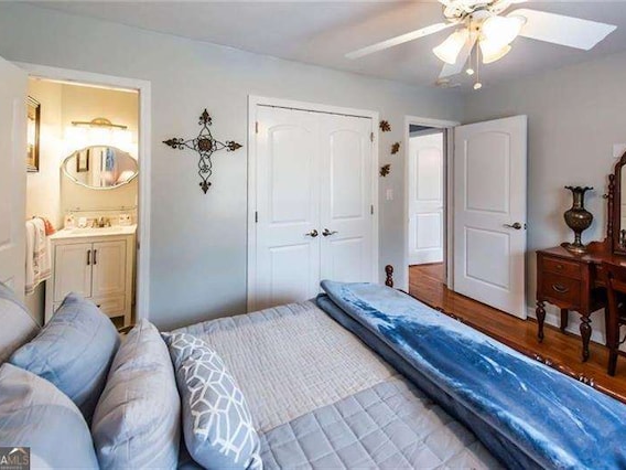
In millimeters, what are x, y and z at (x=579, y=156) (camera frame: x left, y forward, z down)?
(-2317, 2849, -686)

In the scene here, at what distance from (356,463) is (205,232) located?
2085 mm

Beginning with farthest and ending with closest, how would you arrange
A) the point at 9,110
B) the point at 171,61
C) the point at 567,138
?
the point at 567,138 > the point at 171,61 > the point at 9,110

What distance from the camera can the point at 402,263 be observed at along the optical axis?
3.47 m

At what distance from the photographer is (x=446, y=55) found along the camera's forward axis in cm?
164

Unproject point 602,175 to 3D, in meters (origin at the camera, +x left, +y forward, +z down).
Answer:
(-2.39, 2.71, -0.49)

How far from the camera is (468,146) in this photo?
140 inches

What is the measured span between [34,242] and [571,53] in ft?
14.4

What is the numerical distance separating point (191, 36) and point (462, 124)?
2954 mm

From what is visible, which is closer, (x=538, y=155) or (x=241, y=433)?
(x=241, y=433)

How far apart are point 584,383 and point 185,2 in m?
2.67

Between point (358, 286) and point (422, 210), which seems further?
point (422, 210)

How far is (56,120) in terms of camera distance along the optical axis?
3.17 meters

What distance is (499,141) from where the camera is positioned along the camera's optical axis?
3.26 metres

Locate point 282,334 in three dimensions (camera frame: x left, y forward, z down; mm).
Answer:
(146, 1593, 483)

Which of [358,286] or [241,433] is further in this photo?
[358,286]

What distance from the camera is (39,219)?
261cm

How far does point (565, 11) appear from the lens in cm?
194

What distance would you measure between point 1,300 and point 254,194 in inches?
73.6

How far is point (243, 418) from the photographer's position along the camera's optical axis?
2.88ft

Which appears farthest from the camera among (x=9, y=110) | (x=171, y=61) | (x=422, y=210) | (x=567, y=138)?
(x=422, y=210)

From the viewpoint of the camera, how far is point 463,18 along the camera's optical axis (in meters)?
1.49

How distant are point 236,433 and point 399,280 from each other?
2853mm
